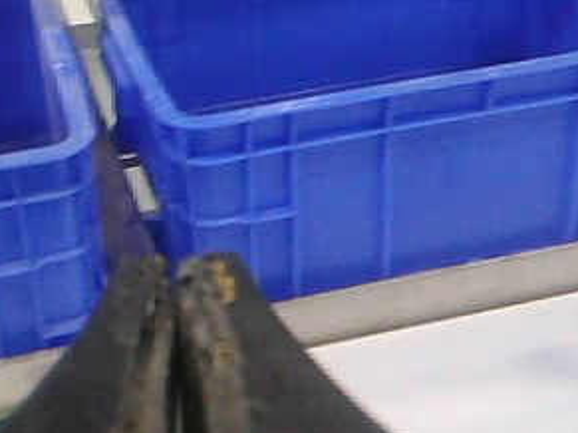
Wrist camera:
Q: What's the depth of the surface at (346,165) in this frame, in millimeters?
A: about 632 mm
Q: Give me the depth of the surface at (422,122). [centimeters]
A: about 62.9 cm
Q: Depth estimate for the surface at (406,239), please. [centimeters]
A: about 68.3 cm
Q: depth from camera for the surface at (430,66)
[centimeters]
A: about 96.9 cm
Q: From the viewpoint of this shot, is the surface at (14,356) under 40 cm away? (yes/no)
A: no
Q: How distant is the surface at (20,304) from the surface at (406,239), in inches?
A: about 10.3 in
